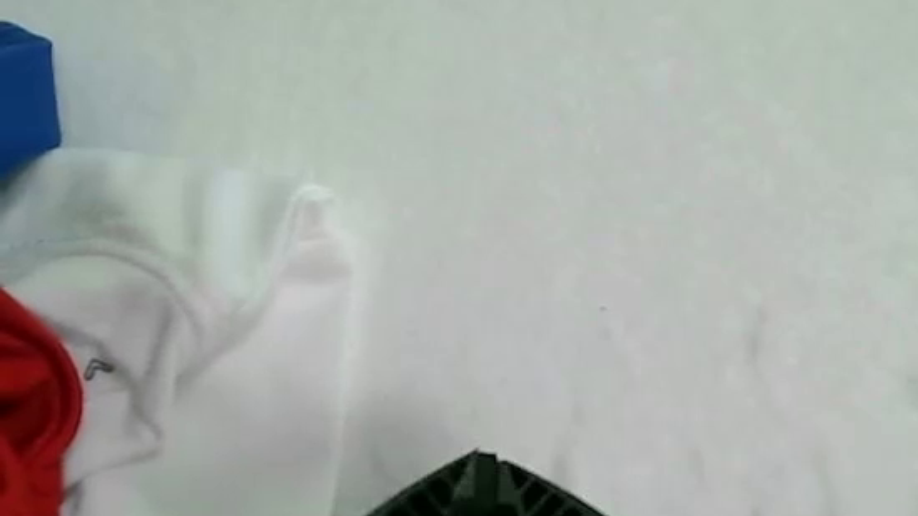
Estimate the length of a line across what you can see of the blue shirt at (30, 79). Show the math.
True span ~ 2.7 cm
Edges: (30, 32), (30, 161)
Span in the image = 161 - 32 = 129 px
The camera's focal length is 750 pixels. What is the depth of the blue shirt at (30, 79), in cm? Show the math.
Depth = focal length * true span / span in the image = 750 * 2.7 / 129 = 15.7 cm
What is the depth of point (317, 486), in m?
0.152
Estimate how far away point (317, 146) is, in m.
0.179
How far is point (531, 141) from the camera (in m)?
0.177
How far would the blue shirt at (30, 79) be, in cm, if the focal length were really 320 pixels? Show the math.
Depth = focal length * true span / span in the image = 320 * 2.7 / 129 = 6.7 cm
